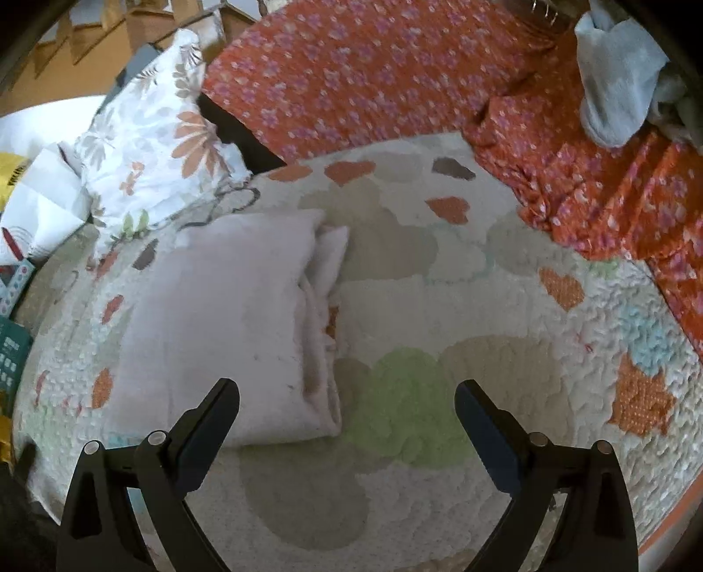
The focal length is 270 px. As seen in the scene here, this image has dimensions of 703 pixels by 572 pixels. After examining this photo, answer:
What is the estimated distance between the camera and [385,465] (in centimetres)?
15.5

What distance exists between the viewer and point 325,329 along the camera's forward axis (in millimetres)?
237

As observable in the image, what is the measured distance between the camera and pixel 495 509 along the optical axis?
4.58 inches

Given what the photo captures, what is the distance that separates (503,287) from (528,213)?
5.61 inches

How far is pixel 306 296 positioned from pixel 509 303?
18.4 centimetres

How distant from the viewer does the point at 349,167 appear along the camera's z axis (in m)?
0.415

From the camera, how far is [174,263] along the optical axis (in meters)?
0.271

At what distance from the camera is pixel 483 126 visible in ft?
1.229

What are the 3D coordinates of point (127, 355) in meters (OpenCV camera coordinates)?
(-0.214, 0.051, 0.194)

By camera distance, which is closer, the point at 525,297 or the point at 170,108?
the point at 525,297

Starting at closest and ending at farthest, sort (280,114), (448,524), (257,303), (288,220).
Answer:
(448,524) < (257,303) < (288,220) < (280,114)

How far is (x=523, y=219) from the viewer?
0.286m

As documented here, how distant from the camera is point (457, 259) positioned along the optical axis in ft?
0.870

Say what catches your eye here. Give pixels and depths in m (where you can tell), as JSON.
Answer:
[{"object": "pale pink folded garment", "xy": [229, 326], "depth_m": 0.200}, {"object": "light blue garment", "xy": [620, 79]}, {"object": "patterned quilt", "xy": [440, 308], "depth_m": 0.233}, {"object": "floral pillow", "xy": [150, 145], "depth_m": 0.359}, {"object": "orange flowered blanket", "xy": [396, 75], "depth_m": 0.383}]

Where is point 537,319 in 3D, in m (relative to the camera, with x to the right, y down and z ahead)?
(0.173, 0.015, 0.202)

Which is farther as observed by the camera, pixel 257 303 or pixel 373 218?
pixel 373 218

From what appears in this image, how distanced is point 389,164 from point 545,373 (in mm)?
379

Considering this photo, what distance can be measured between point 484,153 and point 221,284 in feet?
1.483
